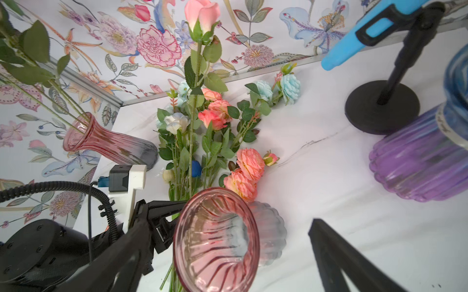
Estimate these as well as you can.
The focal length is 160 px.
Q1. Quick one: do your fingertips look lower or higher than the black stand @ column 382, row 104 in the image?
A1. lower

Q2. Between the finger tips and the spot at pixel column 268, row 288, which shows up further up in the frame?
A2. the finger tips

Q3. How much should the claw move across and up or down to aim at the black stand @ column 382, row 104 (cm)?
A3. 29.9 to the right / 0.2 up

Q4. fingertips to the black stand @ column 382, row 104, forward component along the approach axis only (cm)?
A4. 25.4

